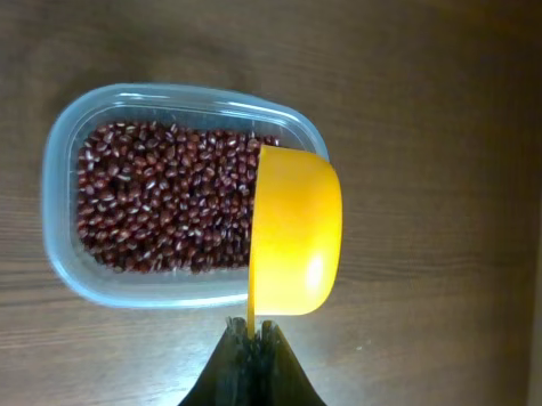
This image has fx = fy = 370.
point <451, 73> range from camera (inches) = 15
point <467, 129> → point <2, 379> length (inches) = 18
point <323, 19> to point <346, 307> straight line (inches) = 10
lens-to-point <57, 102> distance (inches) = 9
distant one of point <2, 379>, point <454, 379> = point <454, 379>
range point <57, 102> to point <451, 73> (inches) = 15
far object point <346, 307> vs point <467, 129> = point <467, 129>
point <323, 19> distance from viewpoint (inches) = 13
